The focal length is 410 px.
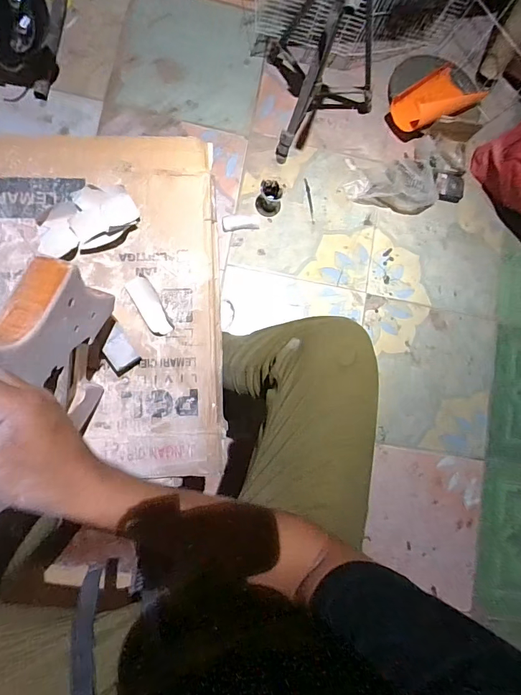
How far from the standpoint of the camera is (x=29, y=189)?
0.62 meters

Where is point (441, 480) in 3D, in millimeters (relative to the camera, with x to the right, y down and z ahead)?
(482, 354, 1078)

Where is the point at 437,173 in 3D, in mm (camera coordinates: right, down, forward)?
(506, -498, 1160)

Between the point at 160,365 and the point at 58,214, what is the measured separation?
0.27 m

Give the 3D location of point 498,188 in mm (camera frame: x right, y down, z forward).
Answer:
(645, -431, 1099)

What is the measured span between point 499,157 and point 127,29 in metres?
1.09

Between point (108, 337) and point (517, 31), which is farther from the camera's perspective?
point (517, 31)

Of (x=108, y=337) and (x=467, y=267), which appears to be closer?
(x=108, y=337)

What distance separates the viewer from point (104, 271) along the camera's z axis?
627 millimetres

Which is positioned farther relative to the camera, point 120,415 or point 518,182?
point 518,182

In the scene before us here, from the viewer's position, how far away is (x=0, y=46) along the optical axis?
36.18 inches

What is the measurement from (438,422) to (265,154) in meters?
0.88

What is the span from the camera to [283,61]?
113.8 cm

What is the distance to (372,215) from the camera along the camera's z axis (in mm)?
1148

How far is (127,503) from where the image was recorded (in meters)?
0.30

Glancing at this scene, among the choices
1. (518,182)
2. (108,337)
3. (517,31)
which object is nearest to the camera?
(108,337)

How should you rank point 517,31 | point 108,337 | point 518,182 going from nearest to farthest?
point 108,337 → point 518,182 → point 517,31

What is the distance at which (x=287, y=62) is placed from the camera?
1.13 meters

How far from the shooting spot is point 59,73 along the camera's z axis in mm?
1084

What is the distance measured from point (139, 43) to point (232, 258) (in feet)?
2.17

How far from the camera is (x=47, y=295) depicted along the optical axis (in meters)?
0.40

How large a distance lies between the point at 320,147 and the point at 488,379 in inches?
32.28

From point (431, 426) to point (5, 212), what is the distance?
107.5 cm
